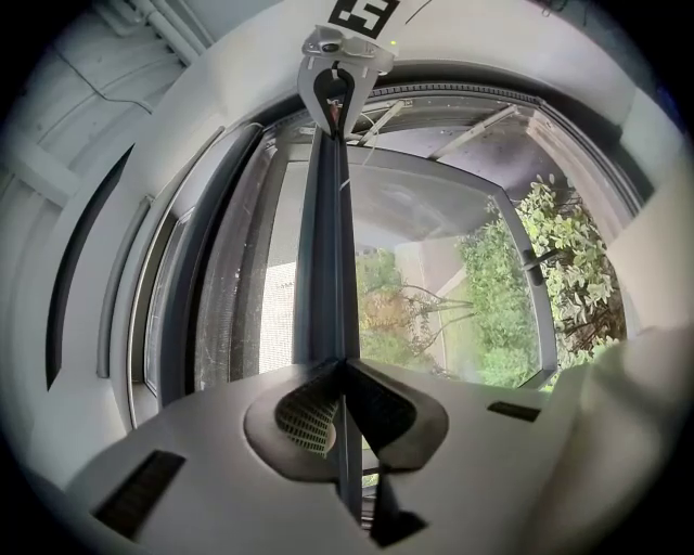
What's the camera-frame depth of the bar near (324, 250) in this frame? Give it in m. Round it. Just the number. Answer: 0.13
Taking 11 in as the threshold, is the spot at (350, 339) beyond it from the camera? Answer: No
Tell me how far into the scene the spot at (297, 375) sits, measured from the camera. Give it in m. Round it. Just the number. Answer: 0.08
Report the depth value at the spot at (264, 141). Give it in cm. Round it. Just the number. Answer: 30
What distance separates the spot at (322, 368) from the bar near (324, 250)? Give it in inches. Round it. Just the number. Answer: 3
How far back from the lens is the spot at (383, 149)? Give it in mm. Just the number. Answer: 372
